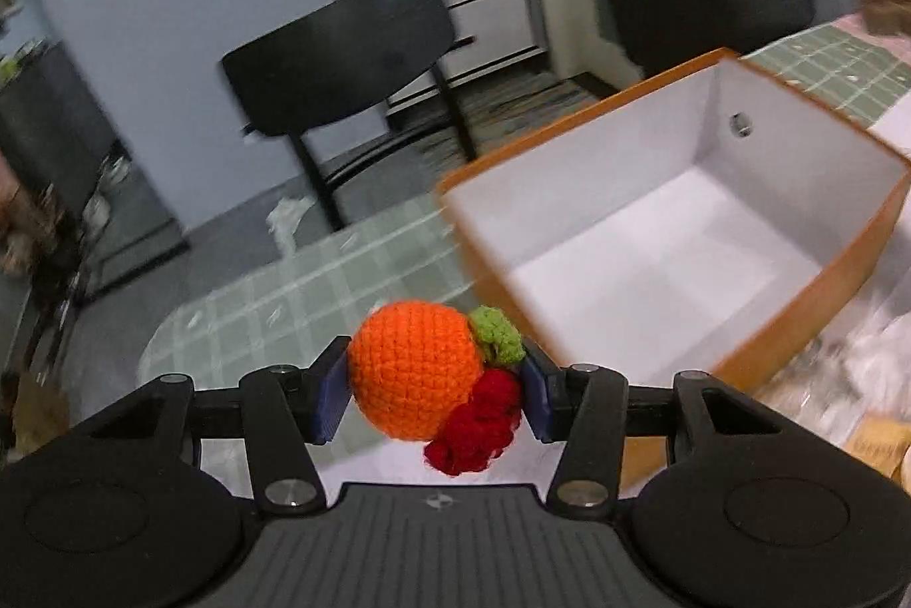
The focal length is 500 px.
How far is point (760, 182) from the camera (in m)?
0.40
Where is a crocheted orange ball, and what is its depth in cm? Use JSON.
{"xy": [415, 360], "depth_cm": 12.4}
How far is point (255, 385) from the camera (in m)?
0.10
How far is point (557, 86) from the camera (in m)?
2.05
